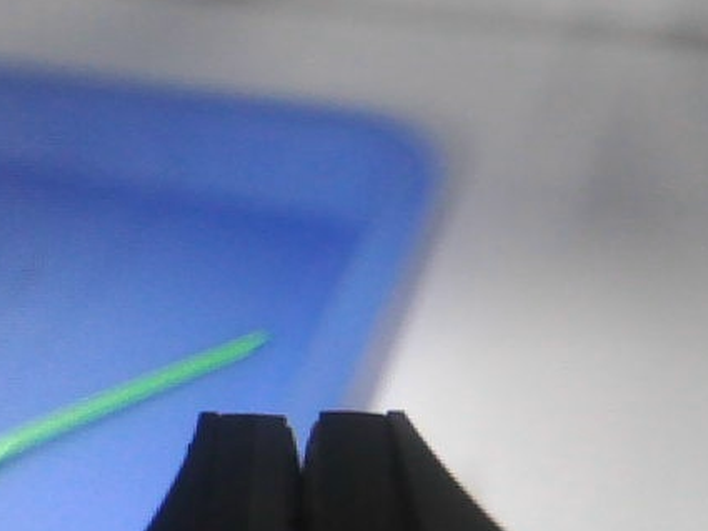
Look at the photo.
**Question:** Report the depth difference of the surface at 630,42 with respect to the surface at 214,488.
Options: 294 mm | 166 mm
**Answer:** 294 mm

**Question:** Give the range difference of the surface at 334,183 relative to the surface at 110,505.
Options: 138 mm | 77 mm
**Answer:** 77 mm

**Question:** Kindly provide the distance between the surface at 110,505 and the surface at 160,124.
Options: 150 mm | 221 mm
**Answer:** 150 mm

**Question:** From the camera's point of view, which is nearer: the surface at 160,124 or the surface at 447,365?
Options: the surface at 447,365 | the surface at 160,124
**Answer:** the surface at 447,365

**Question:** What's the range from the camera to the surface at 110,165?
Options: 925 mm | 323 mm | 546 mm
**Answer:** 323 mm

